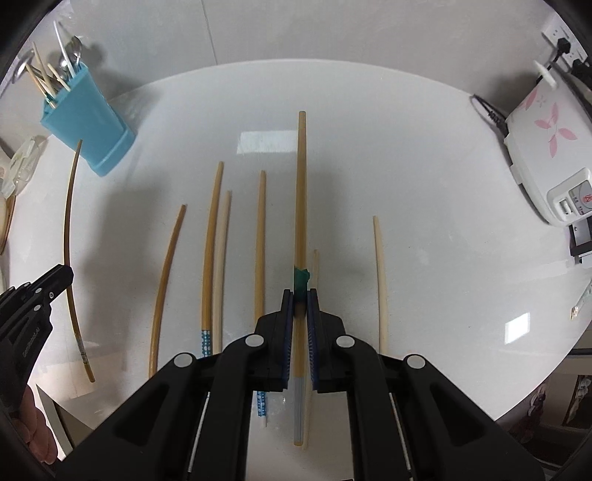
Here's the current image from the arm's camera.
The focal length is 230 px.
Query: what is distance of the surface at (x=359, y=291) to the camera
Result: 7.5 in from the camera.
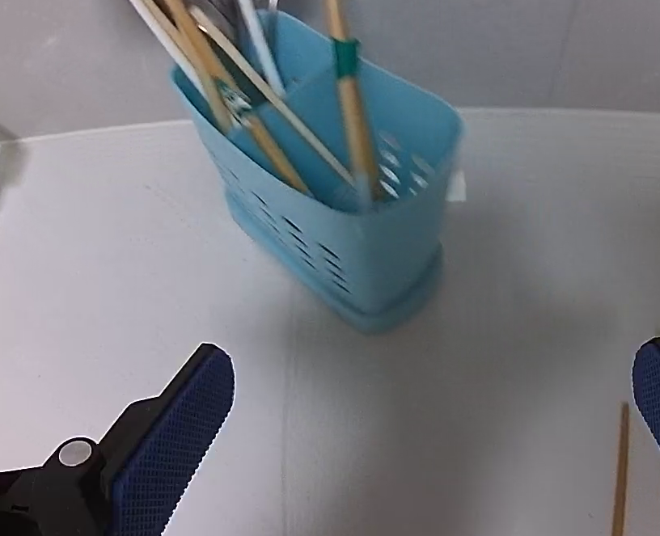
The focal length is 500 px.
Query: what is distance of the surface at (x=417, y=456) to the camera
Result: 10.7 in from the camera.
